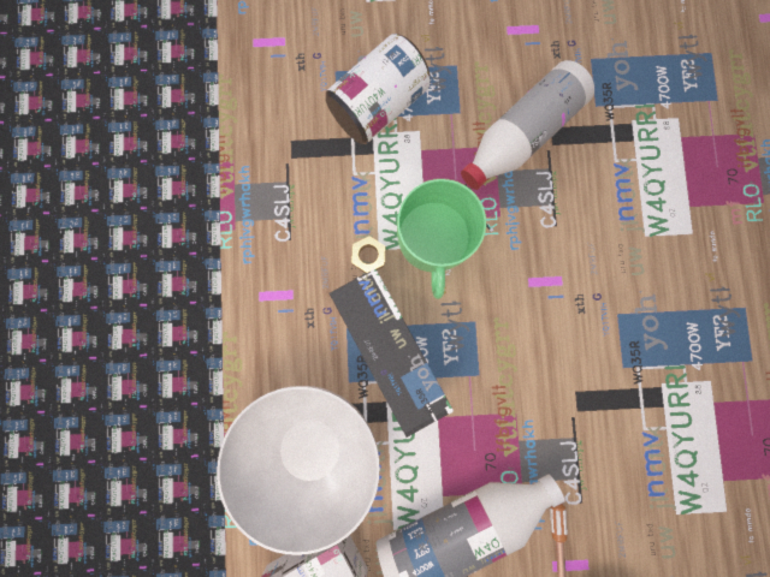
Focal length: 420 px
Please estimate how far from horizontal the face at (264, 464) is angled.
37°
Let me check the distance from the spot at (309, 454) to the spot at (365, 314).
19.5 cm
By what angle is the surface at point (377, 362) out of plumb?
90°
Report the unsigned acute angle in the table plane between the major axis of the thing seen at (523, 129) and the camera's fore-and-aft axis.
46°
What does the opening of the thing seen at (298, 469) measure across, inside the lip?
16.2 cm
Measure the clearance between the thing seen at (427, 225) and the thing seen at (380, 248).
1.7 cm
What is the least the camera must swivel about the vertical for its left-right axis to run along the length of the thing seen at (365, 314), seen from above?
61°
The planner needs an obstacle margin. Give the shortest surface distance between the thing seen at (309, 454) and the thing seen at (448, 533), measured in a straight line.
4.1 cm
